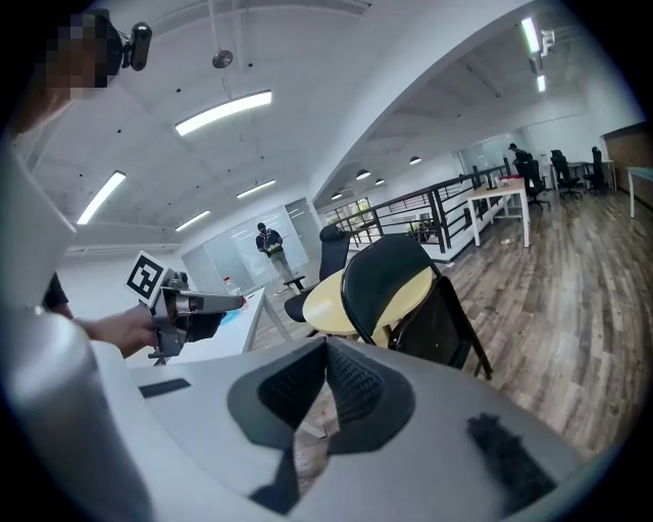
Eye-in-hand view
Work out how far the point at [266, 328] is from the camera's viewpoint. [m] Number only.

2.13

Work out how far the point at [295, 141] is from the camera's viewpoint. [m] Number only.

3.87

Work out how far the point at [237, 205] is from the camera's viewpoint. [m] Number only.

4.74

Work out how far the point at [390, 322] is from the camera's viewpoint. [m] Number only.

0.41

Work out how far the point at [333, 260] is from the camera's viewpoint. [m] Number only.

1.50

